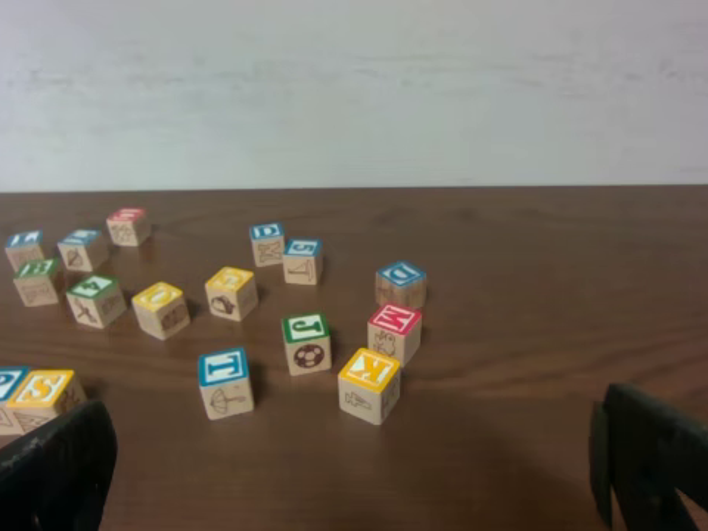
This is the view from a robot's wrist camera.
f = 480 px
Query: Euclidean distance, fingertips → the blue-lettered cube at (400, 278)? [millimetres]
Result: About 295 millimetres
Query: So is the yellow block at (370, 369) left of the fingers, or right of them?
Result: Right
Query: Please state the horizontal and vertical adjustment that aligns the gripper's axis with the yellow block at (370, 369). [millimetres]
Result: Right: 15 millimetres; down: 113 millimetres
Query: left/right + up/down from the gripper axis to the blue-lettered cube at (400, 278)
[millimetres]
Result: Right: 43 millimetres; down: 100 millimetres
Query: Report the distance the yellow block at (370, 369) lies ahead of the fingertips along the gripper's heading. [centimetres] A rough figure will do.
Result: About 17 centimetres
